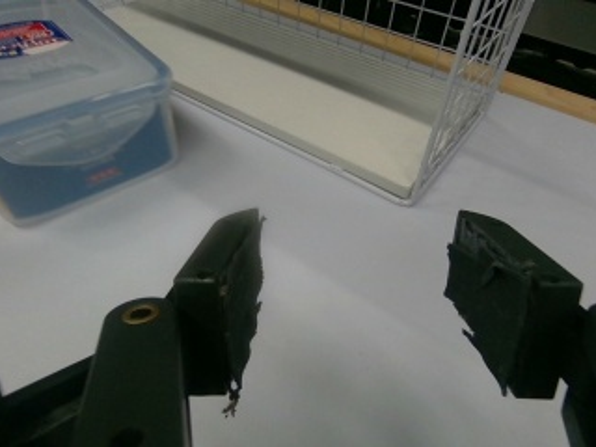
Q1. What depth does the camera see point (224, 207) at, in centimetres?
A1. 26.7

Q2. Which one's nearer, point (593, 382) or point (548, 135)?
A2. point (593, 382)

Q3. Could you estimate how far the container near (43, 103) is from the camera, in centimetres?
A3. 22.1

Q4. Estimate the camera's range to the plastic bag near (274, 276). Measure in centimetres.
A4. no plastic bag in view

